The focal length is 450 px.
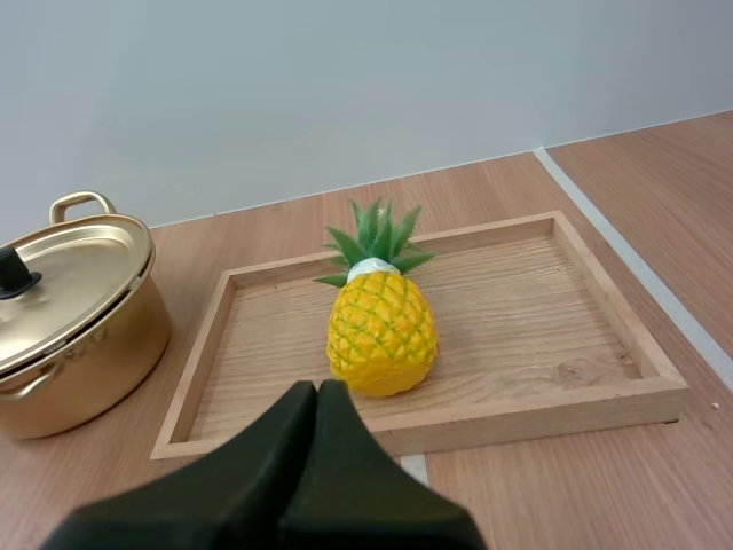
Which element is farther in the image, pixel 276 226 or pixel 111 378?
pixel 276 226

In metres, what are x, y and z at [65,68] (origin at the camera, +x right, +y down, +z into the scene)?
(-0.264, -0.184, 0.382)

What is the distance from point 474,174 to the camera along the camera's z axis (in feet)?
1.429

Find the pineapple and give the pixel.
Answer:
(380, 331)

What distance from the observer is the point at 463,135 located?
0.438 meters

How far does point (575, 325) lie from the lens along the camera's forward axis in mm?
255

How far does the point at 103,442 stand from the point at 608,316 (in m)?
0.310

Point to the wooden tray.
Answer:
[538,402]

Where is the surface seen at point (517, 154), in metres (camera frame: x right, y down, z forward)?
(0.151, -0.128, 0.451)

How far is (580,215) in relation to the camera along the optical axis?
0.349 m

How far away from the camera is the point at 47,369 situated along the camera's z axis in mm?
244

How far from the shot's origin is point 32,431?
0.271 metres

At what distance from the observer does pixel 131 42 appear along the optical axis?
0.371m

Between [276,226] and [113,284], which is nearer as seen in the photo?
[113,284]

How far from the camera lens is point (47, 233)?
13.55 inches

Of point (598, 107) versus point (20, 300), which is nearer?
point (20, 300)

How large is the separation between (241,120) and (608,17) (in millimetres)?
336

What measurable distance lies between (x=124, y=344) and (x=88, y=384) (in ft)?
0.098

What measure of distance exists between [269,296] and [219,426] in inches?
4.41
